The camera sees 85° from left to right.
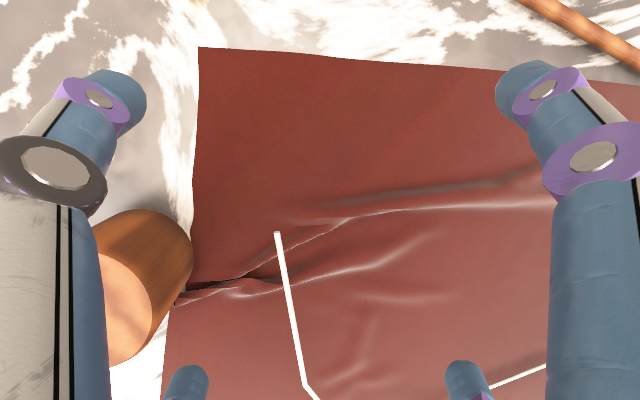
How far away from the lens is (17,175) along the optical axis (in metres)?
0.068

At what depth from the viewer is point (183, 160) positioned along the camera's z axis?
326 millimetres

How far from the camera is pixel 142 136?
0.317m

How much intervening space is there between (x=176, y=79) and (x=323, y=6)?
0.147m

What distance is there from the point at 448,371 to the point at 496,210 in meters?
0.230

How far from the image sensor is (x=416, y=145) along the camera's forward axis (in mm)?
350

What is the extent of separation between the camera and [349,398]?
1.327 feet

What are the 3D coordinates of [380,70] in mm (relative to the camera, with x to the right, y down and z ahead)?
(57, -123, 330)

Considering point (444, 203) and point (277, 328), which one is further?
point (277, 328)

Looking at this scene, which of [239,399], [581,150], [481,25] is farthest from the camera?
[239,399]

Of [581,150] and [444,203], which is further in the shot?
[444,203]

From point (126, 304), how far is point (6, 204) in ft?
0.666

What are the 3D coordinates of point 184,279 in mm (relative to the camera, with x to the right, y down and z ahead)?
(-123, 72, 316)

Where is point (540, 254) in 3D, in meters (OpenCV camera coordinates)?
(0.250, 0.062, 0.395)

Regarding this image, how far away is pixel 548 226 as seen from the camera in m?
0.389

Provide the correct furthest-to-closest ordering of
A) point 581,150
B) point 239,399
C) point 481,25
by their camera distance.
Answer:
point 239,399
point 481,25
point 581,150

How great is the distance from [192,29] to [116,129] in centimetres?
23.7

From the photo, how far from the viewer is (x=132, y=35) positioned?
0.299 m

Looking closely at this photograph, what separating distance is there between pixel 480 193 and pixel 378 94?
0.465 feet

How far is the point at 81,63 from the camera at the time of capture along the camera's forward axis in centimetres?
29.9

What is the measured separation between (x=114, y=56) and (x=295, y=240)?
22.8 centimetres

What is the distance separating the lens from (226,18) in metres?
0.305
